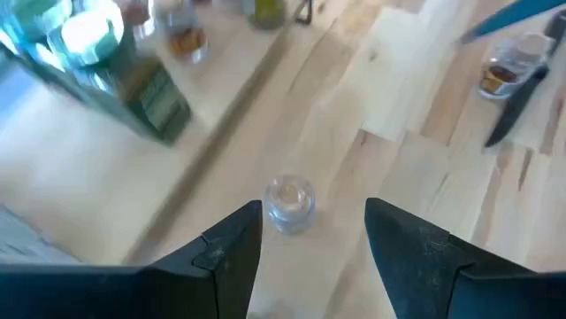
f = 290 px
Which side edge of the image is the spice jar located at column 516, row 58 close to, right or left?
Answer: Right.
Would a small move of the gripper to the camera's left take it farther from the spice jar?
Answer: Yes.
